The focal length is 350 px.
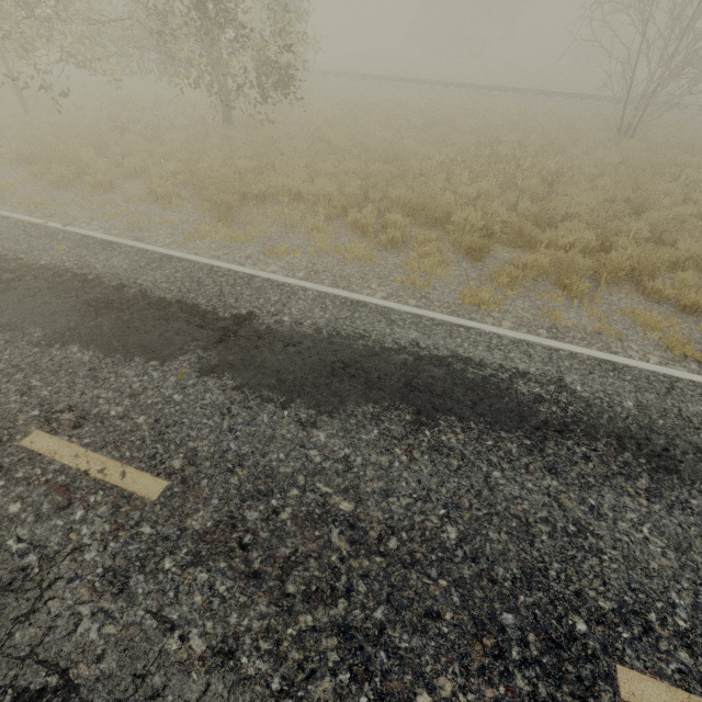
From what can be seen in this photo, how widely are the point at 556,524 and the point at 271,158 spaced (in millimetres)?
11618

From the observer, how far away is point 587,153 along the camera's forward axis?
13.7m

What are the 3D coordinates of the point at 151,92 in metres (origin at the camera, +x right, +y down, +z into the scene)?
(-10.40, -13.49, 18.33)

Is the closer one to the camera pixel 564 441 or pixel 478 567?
pixel 478 567

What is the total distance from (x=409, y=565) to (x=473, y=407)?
1.81 m

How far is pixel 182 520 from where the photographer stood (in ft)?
9.17

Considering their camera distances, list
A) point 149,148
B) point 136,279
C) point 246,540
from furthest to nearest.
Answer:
point 149,148
point 136,279
point 246,540

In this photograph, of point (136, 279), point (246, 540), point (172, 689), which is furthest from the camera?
point (136, 279)

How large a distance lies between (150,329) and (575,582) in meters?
5.06

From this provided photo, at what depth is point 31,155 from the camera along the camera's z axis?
9.68m

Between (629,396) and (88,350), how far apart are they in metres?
6.42

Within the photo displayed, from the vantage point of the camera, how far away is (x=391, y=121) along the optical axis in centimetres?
1529

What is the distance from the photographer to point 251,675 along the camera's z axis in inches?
85.1

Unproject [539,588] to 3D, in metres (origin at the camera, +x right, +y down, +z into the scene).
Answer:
(1.38, 1.74, 2.58)

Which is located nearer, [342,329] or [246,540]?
[246,540]

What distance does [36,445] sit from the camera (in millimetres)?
3203

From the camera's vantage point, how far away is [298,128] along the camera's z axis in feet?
46.3

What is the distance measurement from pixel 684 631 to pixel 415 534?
190 cm

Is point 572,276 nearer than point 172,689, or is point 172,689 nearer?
point 172,689

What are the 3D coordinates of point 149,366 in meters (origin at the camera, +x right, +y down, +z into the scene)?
(-2.30, 0.18, 4.01)

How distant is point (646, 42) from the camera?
48.0ft

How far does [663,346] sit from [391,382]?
14.3 feet

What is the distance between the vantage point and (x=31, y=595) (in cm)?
240
